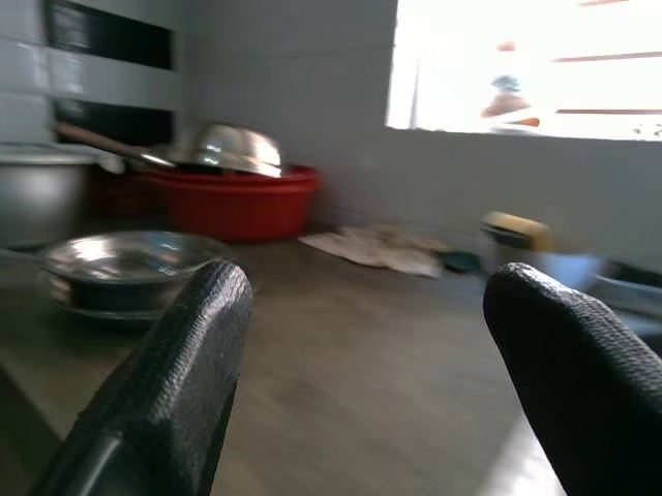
**Question:** I want to know how far pixel (560, 337) is from the camera. Report lengths in inches.
**Answer:** 2.9 inches.

**Question:** Tell me: pixel (428, 273) or pixel (163, 385), which is nearer the camera?
**Answer:** Pixel (163, 385).

**Question:** Distance of pixel (351, 43) from the lens (inches)?
**Answer:** 31.5 inches.

**Question:** What depth would a depth sensor at the camera report for pixel (104, 17) (inches)?
**Answer:** 35.9 inches.

